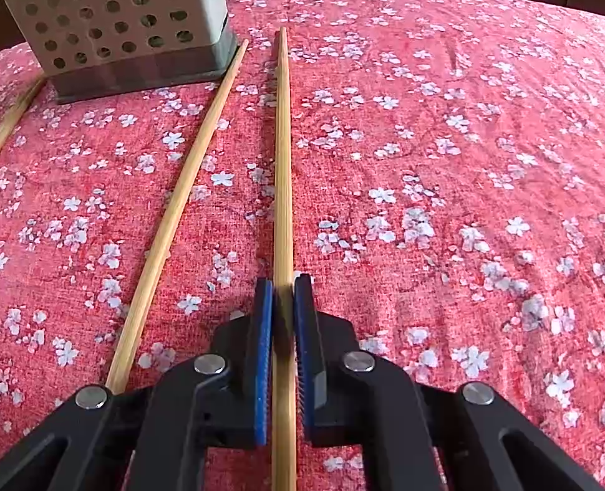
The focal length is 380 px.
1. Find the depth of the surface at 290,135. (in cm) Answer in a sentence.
The camera is separated from the surface at 290,135 by 17.9 cm.
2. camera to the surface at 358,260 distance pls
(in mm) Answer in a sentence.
From where the picture was taken, the surface at 358,260 is about 141 mm away.
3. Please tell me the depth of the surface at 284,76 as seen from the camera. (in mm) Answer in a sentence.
The camera is separated from the surface at 284,76 by 199 mm.
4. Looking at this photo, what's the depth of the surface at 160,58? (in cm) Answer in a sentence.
The camera sees the surface at 160,58 at a depth of 19.6 cm.
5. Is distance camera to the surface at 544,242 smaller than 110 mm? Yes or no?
no
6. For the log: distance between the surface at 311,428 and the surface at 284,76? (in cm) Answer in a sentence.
The segment joining the surface at 311,428 and the surface at 284,76 has a length of 18.5 cm.
